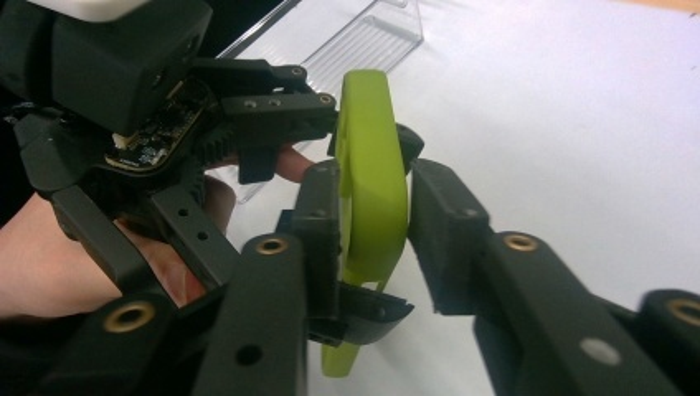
proximity winner the point at (614, 289) vs the point at (459, 292):
The point at (459, 292)
estimated depth of the point at (96, 51):
0.096 metres
depth reading for the point at (469, 373):
0.208 metres
the point at (510, 329) ↔ the point at (601, 73) distance:
0.305 metres
the point at (456, 375) distance from lens:
0.210 metres
camera range to the point at (510, 329):
0.057 metres
